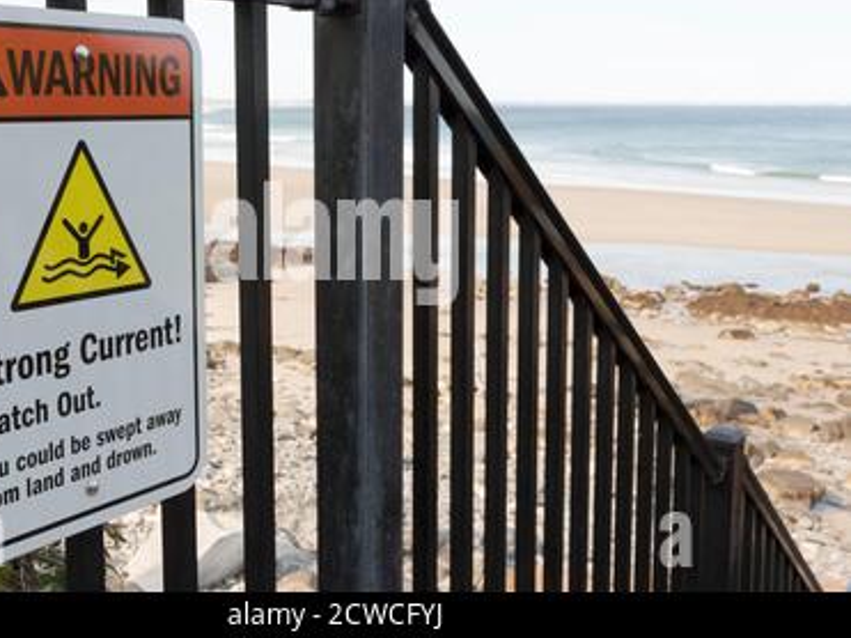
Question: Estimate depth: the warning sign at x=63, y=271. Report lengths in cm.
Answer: 111 cm

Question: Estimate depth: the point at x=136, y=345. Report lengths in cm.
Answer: 118 cm

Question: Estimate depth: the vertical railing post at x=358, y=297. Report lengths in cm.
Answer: 140 cm

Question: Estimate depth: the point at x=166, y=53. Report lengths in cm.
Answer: 118 cm

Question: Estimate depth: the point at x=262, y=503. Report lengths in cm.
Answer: 134 cm

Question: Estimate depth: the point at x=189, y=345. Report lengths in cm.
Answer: 122 cm

